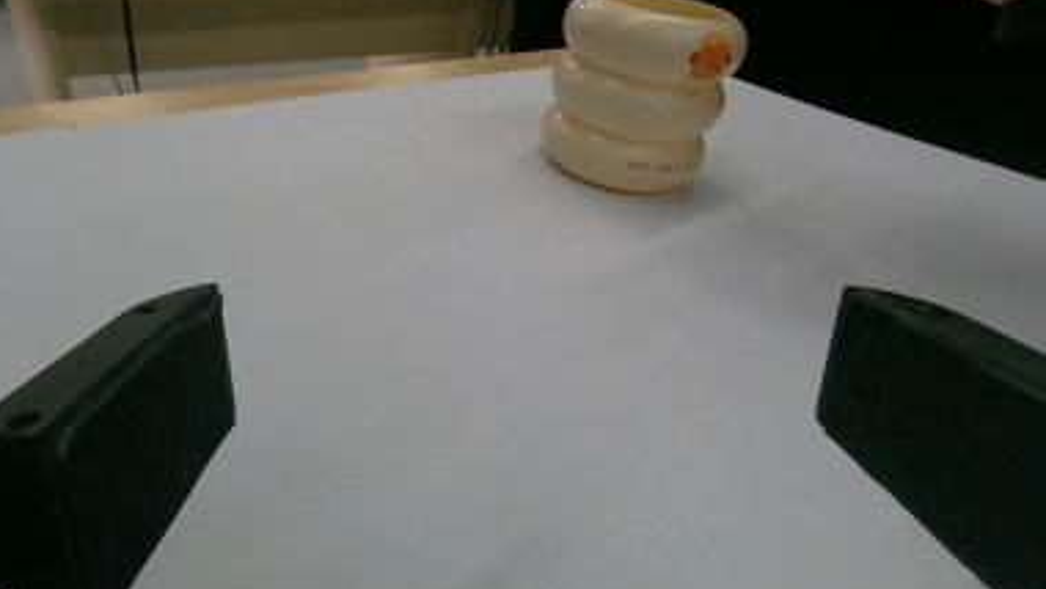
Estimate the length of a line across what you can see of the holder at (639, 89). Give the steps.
Physical size ≈ 9.7 cm
Opposite edges: (553, 70), (721, 112)
Size in pixels = √((721 − 553)² + (112 − 70)²) = 173 px
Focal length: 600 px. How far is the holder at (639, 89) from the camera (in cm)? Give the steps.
Depth = focal length × physical size / size in pixels = 600 × 9.7 / 173 = 33.6 cm
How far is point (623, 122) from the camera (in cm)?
32.7
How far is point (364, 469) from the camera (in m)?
0.180
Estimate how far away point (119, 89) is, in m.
1.379
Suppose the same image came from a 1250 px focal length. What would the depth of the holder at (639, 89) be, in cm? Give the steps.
Depth = focal length × physical size / size in pixels = 1250 × 9.7 / 173 = 70.1 cm
